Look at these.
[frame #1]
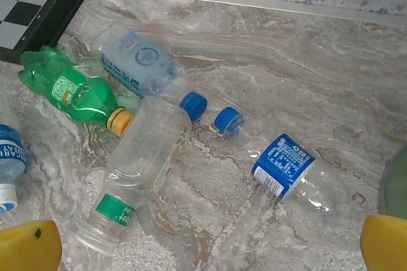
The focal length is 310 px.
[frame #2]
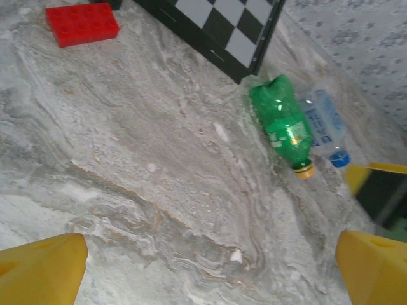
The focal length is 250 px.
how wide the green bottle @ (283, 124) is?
6.1 cm
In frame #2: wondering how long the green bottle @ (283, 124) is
15.2 cm
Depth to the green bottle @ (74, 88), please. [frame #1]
34.3 cm
